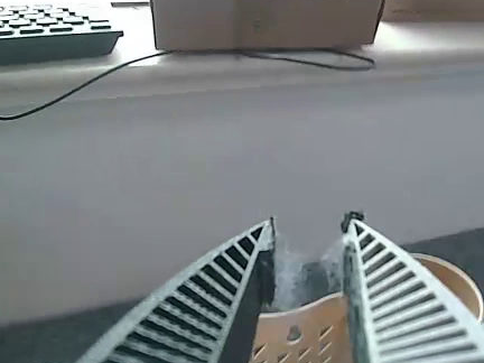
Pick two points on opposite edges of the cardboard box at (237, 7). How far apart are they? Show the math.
Actual size ≈ 18.0 cm
Opposite edges: (151, 7), (381, 7)
Size in the image = 381 - 151 = 230 px
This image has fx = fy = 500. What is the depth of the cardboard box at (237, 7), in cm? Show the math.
Depth = focal length * actual size / size in the image = 500 * 18.0 / 230 = 39.1 cm
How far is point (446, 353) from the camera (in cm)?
8.5
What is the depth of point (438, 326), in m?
0.092
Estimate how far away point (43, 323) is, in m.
0.519
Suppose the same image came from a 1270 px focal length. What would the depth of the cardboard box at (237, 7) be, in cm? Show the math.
Depth = focal length * actual size / size in the image = 1270 * 18.0 / 230 = 99.4 cm
